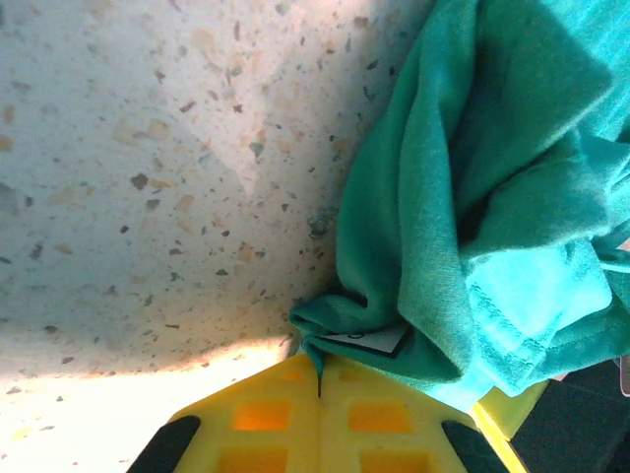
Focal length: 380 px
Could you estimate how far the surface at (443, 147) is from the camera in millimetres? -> Around 68 millimeters.
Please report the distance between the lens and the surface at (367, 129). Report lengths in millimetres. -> Around 78 millimeters.
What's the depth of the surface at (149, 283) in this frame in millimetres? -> Around 69 millimeters.
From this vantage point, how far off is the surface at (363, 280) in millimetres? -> Around 85 millimeters.
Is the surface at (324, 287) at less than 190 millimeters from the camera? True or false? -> True.
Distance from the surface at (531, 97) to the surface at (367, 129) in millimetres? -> Around 31 millimeters.
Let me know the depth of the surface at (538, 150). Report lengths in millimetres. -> Around 71 millimeters.
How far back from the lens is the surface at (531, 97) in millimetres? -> Around 70 millimeters.
